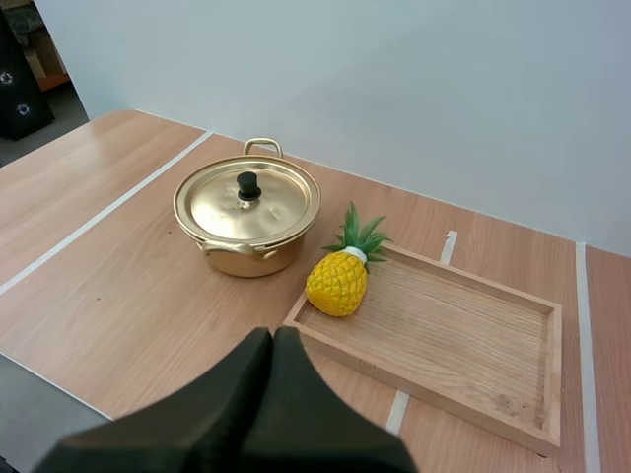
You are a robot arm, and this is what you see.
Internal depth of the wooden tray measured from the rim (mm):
16 mm
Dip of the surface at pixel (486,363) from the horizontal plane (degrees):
0°
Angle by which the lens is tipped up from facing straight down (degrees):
46°
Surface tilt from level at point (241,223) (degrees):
4°
